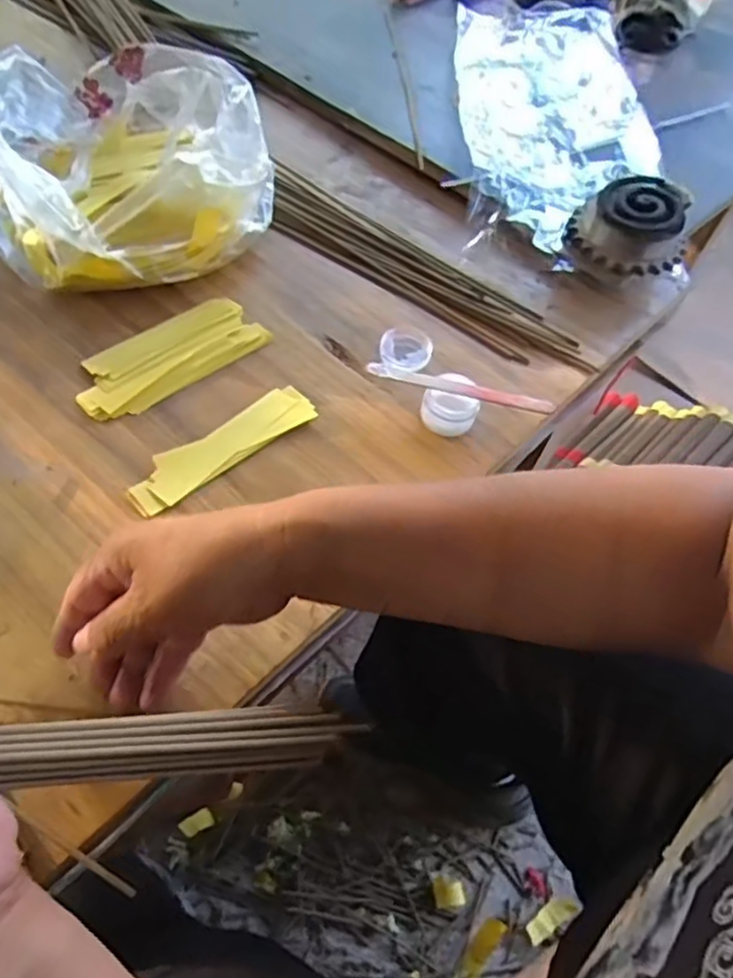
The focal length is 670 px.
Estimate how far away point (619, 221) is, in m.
0.497
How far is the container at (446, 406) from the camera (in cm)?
45.0
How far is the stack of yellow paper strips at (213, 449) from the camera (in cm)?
43.5
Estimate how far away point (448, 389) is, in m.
0.436
